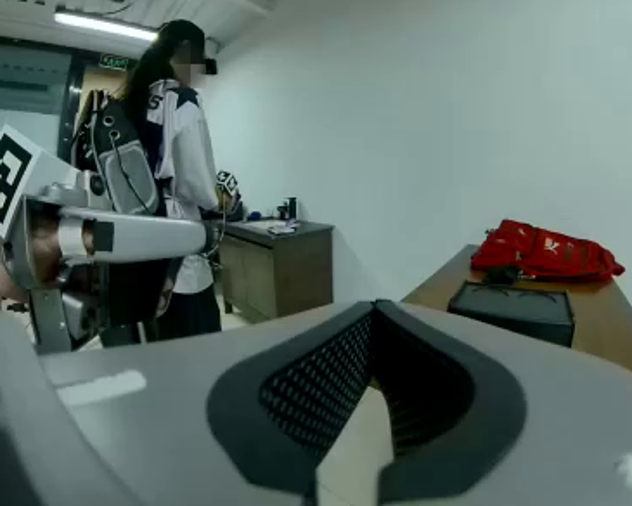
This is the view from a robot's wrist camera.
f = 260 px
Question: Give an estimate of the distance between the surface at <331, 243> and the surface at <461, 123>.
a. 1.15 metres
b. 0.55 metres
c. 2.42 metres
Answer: a.

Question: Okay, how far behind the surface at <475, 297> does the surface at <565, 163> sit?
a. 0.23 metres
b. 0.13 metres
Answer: a.

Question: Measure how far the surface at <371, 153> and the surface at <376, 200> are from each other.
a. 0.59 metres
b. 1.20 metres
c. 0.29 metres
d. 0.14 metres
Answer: c.

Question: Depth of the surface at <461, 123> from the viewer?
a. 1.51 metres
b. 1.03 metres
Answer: b.

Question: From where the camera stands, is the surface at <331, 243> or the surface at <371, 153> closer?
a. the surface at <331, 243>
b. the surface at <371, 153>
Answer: b.

